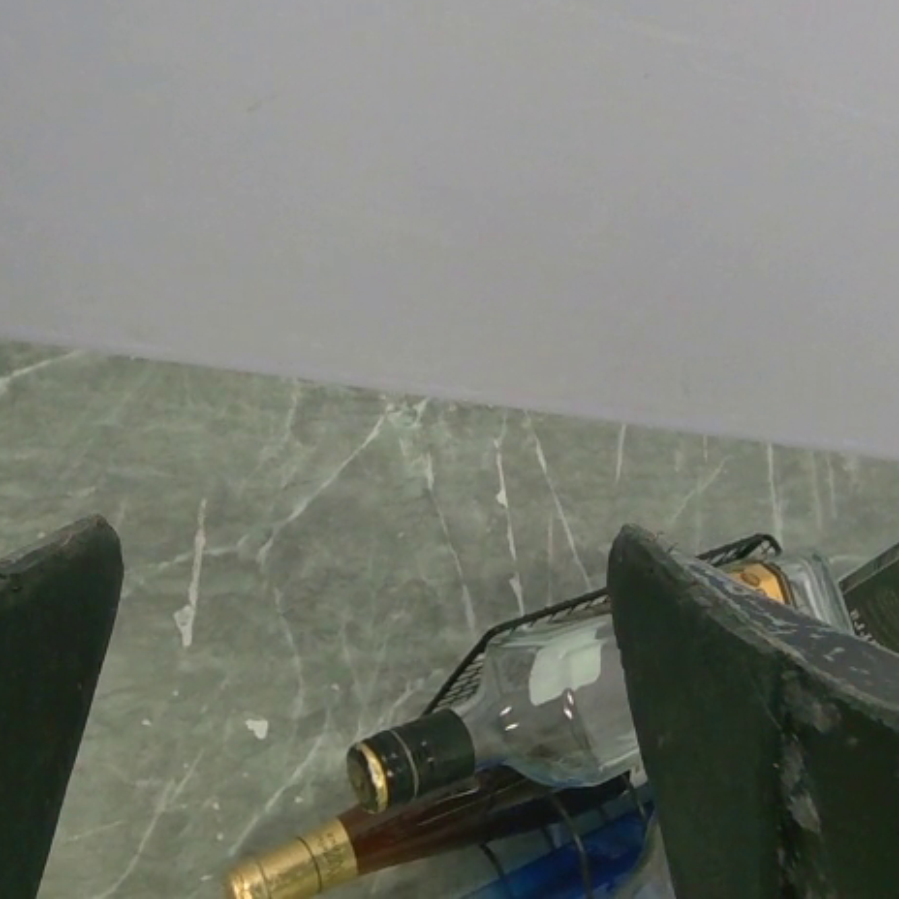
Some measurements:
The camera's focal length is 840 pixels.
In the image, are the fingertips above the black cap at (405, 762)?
Yes.
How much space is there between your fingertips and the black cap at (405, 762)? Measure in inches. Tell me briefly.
The gap is 8.3 inches.
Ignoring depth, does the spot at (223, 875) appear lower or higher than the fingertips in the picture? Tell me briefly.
In the picture, the spot at (223, 875) appears lower than the fingertips.
